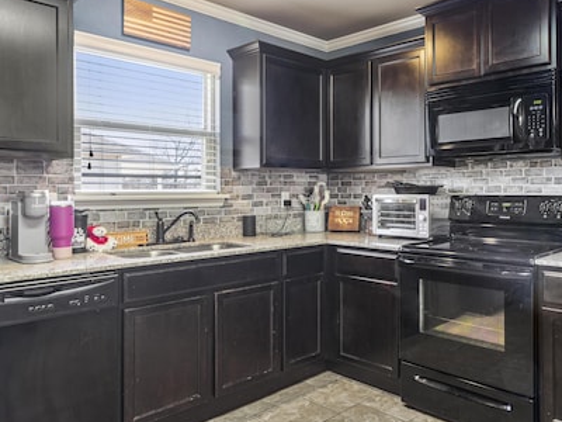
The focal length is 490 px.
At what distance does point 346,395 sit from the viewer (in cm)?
314

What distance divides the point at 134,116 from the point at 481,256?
2333mm

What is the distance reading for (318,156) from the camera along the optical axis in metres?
3.90

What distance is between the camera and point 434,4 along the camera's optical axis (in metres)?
2.98

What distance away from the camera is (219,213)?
3.66 metres

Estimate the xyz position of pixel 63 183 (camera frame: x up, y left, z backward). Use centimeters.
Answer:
(16, 122, -298)

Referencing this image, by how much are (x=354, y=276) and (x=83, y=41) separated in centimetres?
222

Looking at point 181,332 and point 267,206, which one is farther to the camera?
point 267,206

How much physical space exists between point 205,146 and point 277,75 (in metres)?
0.74

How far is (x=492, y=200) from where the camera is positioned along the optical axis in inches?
122

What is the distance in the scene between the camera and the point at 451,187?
346 centimetres

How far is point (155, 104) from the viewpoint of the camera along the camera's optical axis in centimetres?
339

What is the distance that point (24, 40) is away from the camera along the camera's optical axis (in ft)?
8.36

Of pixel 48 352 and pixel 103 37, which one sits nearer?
pixel 48 352

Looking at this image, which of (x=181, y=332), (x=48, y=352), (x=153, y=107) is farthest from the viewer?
(x=153, y=107)

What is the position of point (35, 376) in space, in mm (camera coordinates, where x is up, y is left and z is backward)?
(-713, 1048, -2320)

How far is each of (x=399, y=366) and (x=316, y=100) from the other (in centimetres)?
209

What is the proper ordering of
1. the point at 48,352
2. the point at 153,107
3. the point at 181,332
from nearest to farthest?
1. the point at 48,352
2. the point at 181,332
3. the point at 153,107

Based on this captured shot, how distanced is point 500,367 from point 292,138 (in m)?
2.15

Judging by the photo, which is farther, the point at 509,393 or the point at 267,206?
the point at 267,206

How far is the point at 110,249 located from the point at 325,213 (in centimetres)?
180

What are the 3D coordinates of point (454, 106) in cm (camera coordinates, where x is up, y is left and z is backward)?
(68, -112, -300)

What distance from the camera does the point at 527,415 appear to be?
2355 mm
